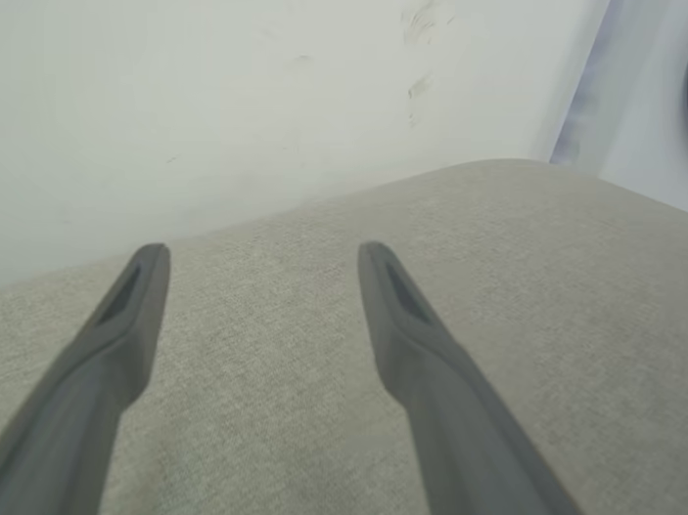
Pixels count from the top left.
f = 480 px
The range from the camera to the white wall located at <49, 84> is 348 millimetres.
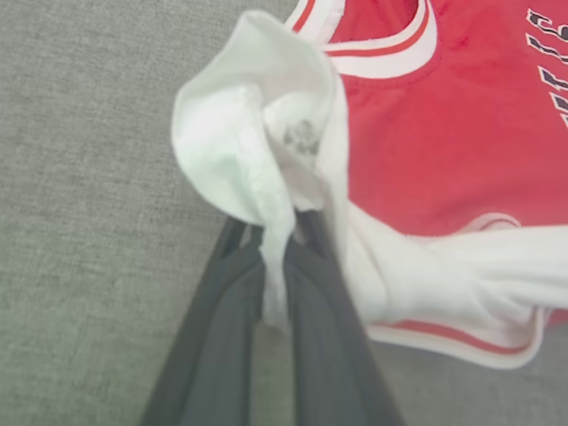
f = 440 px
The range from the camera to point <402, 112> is 183 millimetres.
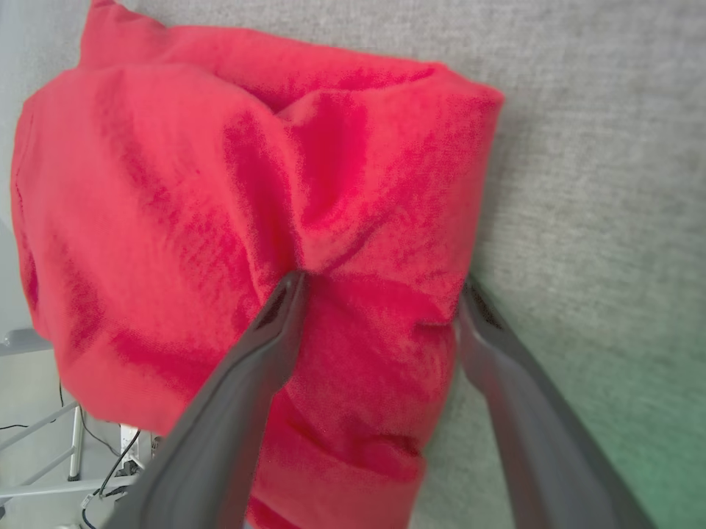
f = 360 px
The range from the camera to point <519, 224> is 86 millimetres.
